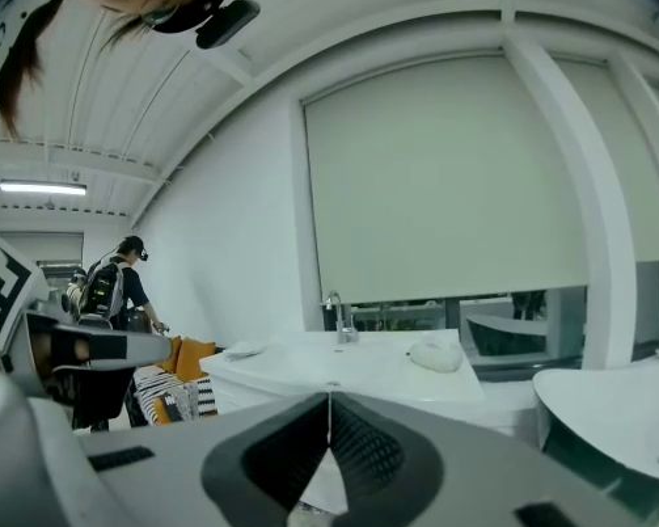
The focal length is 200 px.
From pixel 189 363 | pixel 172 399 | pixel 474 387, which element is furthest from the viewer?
pixel 189 363

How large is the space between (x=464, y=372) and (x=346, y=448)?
1.760 feet

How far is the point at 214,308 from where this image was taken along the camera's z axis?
1.486m

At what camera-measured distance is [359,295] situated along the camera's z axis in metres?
1.112

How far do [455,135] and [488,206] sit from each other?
44.4 centimetres

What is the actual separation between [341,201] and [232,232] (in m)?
0.831

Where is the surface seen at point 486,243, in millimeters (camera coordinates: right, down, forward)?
(769, -121, 828)

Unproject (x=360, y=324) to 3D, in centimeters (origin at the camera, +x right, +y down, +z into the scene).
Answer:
(28.3, 54.3, 169.5)

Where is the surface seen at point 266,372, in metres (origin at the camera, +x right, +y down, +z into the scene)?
(-0.274, 0.464, 0.746)

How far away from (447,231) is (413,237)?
0.178 metres

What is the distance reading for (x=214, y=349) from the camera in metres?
1.323

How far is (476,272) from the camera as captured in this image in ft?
2.759

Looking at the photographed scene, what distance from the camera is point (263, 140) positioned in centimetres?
133.5

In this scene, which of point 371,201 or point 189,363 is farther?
point 189,363

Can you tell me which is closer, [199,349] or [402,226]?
[402,226]

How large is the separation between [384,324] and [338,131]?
152.5cm

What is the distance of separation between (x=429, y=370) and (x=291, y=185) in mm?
1169

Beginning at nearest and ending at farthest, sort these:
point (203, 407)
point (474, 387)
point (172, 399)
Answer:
point (474, 387)
point (172, 399)
point (203, 407)

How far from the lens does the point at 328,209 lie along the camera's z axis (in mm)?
1250

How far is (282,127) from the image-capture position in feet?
4.145

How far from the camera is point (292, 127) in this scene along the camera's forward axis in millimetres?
1259

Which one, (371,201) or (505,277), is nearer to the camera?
(505,277)

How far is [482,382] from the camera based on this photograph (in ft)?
2.688
